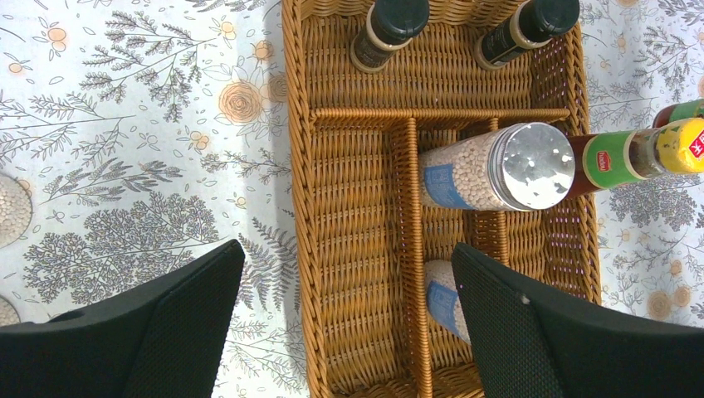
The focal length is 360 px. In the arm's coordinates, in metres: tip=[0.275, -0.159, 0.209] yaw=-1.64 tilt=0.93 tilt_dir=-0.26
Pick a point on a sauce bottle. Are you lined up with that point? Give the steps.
Sauce bottle: at (622, 157)
Spot straight below the gripper: (306, 231)
Error right in the image ~ 0.199 m
Error up in the image ~ 0.054 m
Image right, in the arm's axes = (cos(yaw), sin(yaw)) = (cos(-1.64), sin(-1.64)) = (-0.069, -0.998)
Image up, in the arm's axes = (-sin(yaw), cos(yaw)) = (0.998, -0.069)
Move = error right * image right + error up * image up = 0.199 * (-0.069, -0.998) + 0.054 * (0.998, -0.069) = (0.040, -0.202) m
Goal = tip + move = (0.275, -0.159) + (0.040, -0.202) = (0.315, -0.361) m
Length of the move = sqrt(0.040**2 + (-0.202)**2) = 0.206 m
Lined up (within 0.02 m)? 0.206 >= 0.02, so no
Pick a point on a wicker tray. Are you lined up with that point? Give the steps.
Wicker tray: at (368, 119)
Spot straight below the gripper: (306, 231)
Error right in the image ~ 0.053 m
Error up in the image ~ 0.097 m
Image right, in the arm's axes = (cos(yaw), sin(yaw)) = (cos(-1.64), sin(-1.64)) = (-0.069, -0.998)
Image up, in the arm's axes = (-sin(yaw), cos(yaw)) = (0.998, -0.069)
Move = error right * image right + error up * image up = 0.053 * (-0.069, -0.998) + 0.097 * (0.998, -0.069) = (0.093, -0.060) m
Goal = tip + move = (0.275, -0.159) + (0.093, -0.060) = (0.368, -0.219) m
Length of the move = sqrt(0.093**2 + (-0.060)**2) = 0.111 m
Lined up (within 0.02 m)? 0.111 >= 0.02, so no
